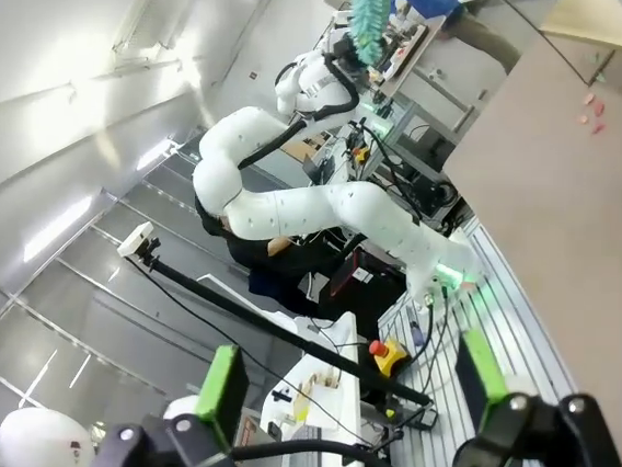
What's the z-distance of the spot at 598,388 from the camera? 0.349 meters
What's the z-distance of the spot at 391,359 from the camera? 0.902 meters
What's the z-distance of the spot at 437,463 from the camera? 0.610 meters
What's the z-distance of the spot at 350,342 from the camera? 0.971 meters
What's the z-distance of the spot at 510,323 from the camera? 0.669 meters
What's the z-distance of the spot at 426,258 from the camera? 0.932 meters
